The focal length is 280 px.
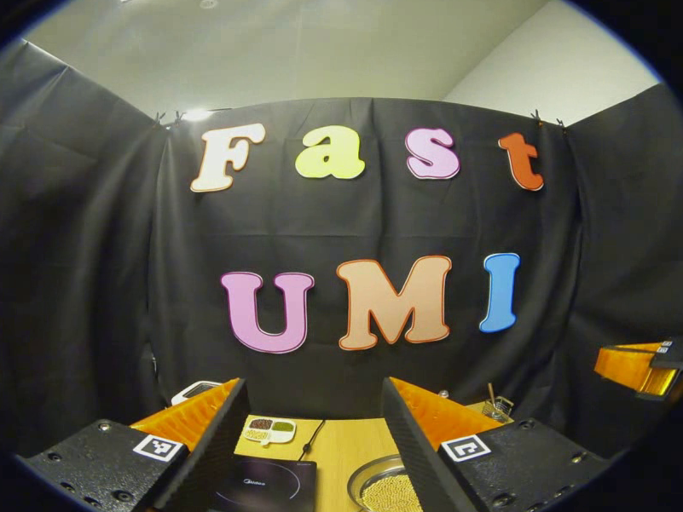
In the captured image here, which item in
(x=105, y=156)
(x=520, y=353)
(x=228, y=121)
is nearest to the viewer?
(x=105, y=156)

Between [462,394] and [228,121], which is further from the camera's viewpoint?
[228,121]

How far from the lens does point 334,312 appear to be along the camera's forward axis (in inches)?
29.92

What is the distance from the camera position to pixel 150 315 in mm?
767

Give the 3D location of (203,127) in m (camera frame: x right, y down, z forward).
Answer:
(-0.542, -0.596, 0.881)

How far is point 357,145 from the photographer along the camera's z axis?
2.605 feet

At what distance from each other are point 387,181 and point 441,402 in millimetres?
758

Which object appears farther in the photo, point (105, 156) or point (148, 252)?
point (148, 252)

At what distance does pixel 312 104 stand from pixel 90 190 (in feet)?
2.71

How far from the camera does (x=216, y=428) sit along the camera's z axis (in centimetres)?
8.1

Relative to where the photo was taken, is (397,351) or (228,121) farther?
(228,121)

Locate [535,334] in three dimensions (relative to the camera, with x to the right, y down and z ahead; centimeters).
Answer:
(69.4, 30.7, 74.9)

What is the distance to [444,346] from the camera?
0.76 metres

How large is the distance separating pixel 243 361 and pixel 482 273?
2.655ft

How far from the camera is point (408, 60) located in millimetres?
1514

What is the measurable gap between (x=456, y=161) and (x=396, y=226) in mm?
331

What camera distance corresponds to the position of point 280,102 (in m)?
0.86

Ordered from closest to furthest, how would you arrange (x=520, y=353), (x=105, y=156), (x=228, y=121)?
(x=105, y=156) → (x=520, y=353) → (x=228, y=121)

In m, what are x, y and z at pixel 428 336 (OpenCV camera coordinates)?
(0.263, 0.271, 0.751)

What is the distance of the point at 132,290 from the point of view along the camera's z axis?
28.02 inches

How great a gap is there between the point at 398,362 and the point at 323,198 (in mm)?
601

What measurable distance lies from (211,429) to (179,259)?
2.888 ft

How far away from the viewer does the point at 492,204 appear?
77.0 centimetres
